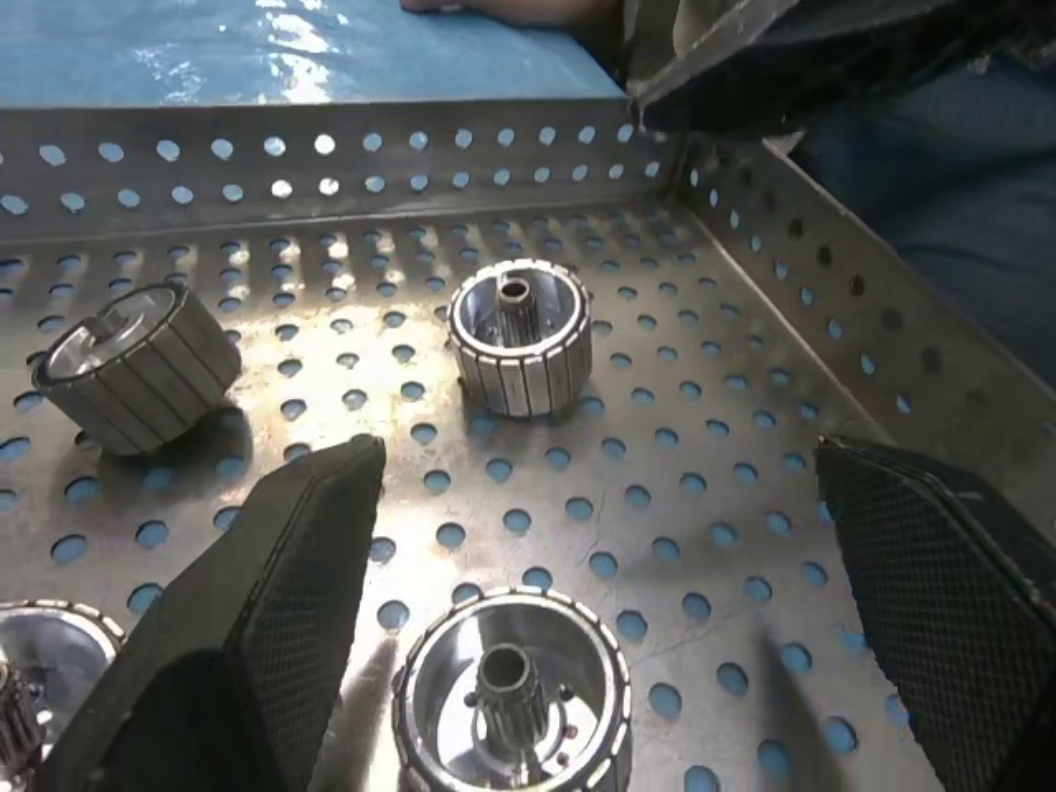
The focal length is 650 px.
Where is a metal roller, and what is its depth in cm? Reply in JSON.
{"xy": [137, 372], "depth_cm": 13.5}
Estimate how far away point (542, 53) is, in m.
0.361
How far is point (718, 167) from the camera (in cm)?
23.1
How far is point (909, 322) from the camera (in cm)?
16.4
